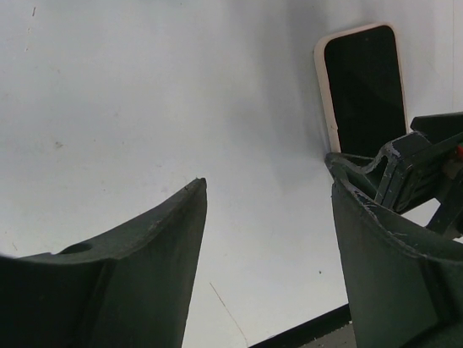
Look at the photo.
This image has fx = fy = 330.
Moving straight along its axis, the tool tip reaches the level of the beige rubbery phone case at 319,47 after 129 mm.
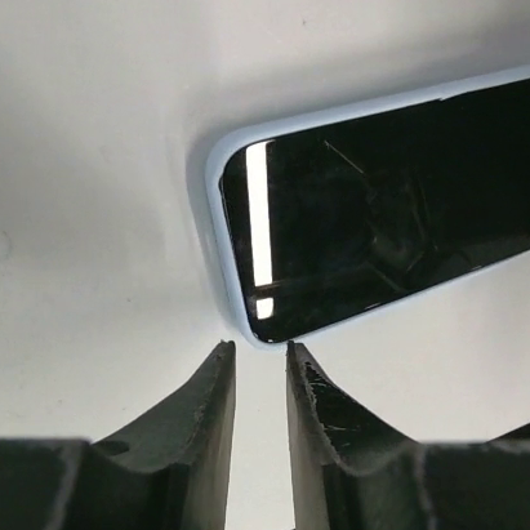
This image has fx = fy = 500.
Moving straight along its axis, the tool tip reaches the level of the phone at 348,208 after 46 mm.
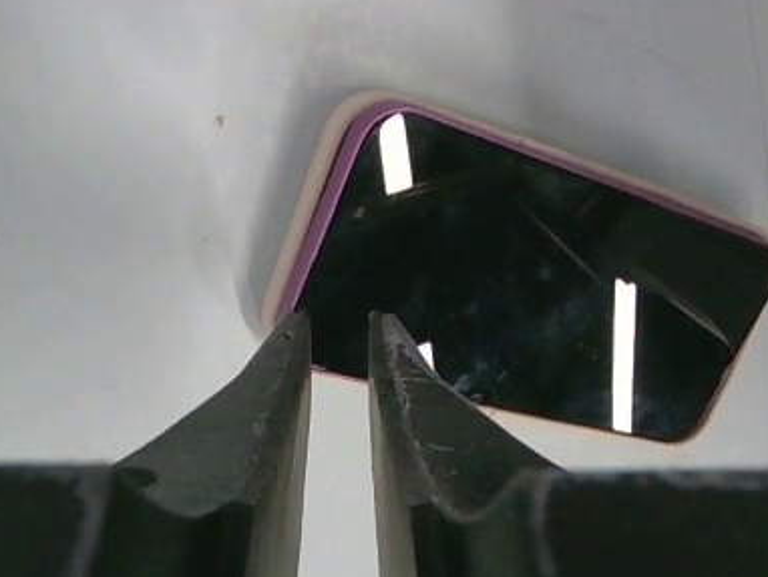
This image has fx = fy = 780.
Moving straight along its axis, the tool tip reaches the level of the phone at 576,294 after 45 mm.
